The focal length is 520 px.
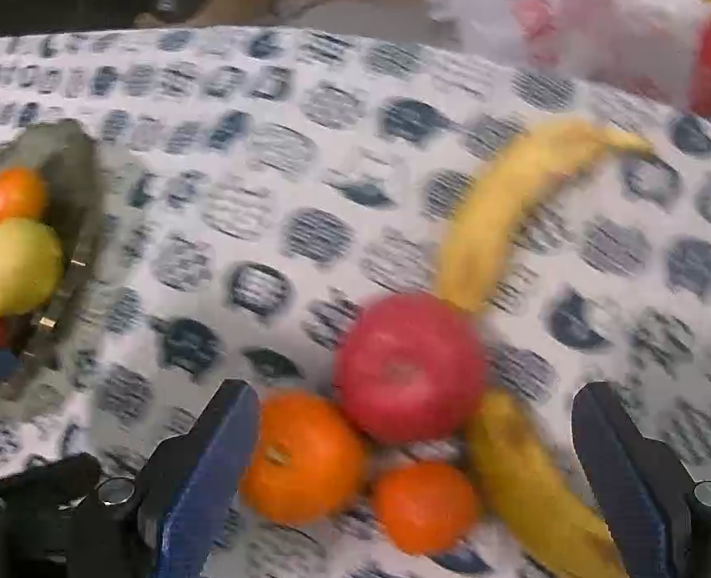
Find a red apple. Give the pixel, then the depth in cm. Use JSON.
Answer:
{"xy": [411, 368], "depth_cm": 21.4}

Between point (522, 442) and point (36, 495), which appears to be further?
point (522, 442)

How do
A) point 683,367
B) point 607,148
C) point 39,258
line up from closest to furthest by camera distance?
point 683,367 → point 607,148 → point 39,258

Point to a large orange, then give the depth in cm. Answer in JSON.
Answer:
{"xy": [303, 458], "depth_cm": 21.5}

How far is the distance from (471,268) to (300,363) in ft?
0.350

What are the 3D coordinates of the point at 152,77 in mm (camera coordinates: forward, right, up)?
(385, -176, 173)

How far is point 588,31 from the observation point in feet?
2.060

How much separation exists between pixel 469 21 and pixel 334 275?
1.744 feet

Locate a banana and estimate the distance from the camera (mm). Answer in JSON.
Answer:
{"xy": [543, 508], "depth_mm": 207}

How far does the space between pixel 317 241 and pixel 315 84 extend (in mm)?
114

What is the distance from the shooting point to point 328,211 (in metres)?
0.306

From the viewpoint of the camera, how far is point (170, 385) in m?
0.281

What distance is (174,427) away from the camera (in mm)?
275

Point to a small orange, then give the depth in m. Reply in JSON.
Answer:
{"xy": [426, 505], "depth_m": 0.211}

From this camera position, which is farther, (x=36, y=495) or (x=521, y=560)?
(x=521, y=560)

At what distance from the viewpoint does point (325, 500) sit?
0.213m

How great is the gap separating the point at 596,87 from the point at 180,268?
279 millimetres

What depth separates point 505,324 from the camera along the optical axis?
270mm

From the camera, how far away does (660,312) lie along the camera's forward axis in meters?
0.249

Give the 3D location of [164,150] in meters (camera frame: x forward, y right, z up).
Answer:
(0.362, -0.146, 0.102)

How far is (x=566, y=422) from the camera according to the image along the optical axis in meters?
0.248
